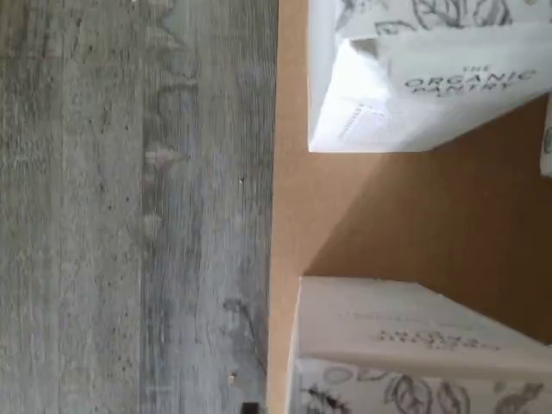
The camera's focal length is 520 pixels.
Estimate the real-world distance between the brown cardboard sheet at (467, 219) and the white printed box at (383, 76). 186 mm.
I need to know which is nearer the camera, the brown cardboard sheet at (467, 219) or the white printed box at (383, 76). The white printed box.
